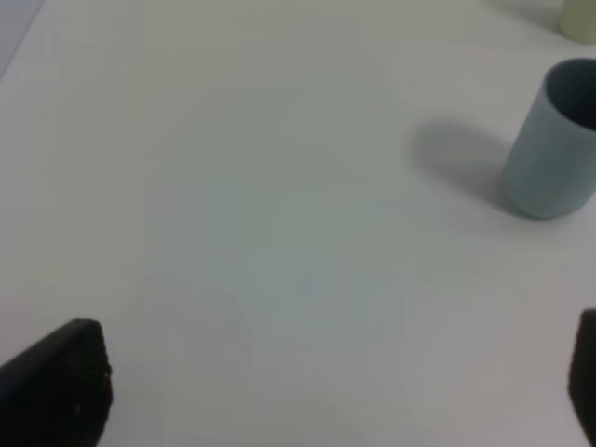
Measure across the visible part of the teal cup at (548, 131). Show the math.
Real size: about 10.2 cm
Edges: (548, 73), (548, 219)
Apparent size = 219 - 73 = 146 px
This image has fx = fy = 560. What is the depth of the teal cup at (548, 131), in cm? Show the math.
Distance from the camera = focal length * real size / apparent size = 560 * 10.2 / 146 = 39.1 cm
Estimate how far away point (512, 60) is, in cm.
51.0
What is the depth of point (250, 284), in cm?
35.7
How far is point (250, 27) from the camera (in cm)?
53.2
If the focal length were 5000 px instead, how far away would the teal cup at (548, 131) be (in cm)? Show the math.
Distance from the camera = focal length * real size / apparent size = 5000 * 10.2 / 146 = 349.3 cm
